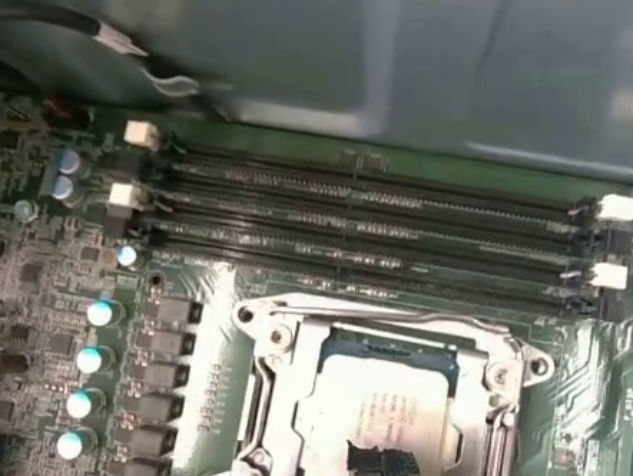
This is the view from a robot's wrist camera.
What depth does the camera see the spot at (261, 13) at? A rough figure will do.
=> Approximately 13 centimeters
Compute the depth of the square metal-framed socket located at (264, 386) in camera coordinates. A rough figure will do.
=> Approximately 18 centimeters
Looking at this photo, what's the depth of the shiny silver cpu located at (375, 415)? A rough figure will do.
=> Approximately 17 centimeters
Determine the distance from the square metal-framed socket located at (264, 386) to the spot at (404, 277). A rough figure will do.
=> Approximately 6 centimeters
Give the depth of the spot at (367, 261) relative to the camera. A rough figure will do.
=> Approximately 18 centimeters
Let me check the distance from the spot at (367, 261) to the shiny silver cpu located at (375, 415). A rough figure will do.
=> Approximately 5 centimeters
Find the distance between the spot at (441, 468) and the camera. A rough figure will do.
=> Approximately 17 centimeters
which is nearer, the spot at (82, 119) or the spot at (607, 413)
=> The spot at (607, 413)
